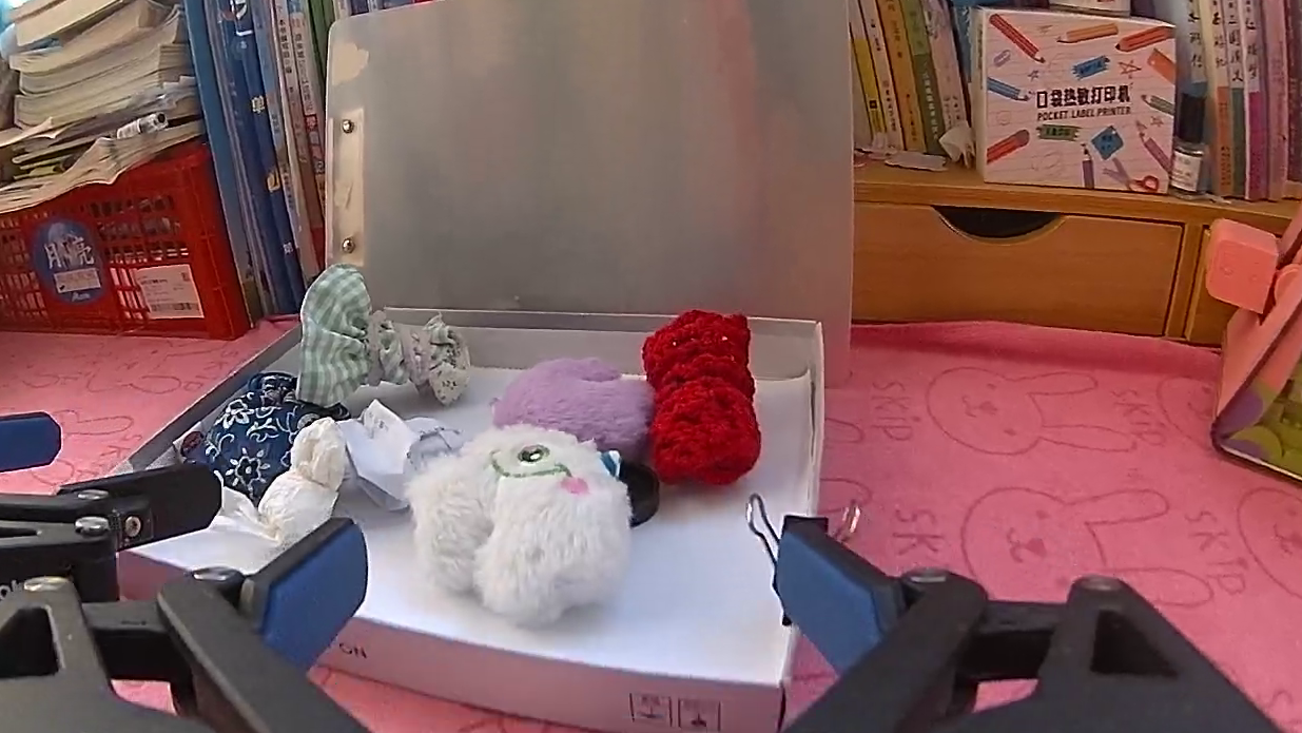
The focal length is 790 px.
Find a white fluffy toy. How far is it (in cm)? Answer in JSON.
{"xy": [521, 521], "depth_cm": 26.2}
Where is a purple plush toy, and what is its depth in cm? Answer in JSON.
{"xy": [579, 398], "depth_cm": 33.5}
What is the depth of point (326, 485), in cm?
31.3
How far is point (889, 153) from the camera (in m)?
0.44
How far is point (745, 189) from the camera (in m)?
0.39
